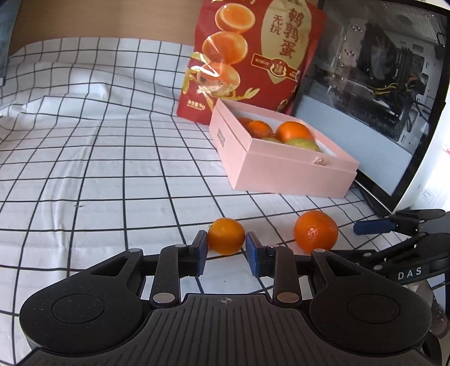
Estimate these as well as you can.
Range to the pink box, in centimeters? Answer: 23.6cm.
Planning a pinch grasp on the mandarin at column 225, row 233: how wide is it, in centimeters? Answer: 2.6cm.
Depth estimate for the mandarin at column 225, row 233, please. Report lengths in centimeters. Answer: 14.1cm.
